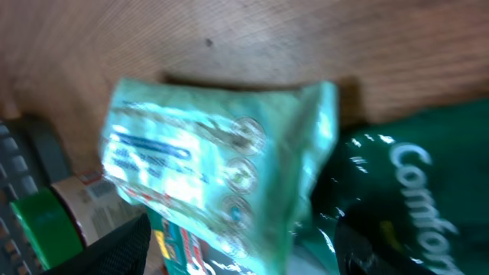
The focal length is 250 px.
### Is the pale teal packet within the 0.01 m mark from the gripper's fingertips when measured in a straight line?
no

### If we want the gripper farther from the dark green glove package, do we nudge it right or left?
left

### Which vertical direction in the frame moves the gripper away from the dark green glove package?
down

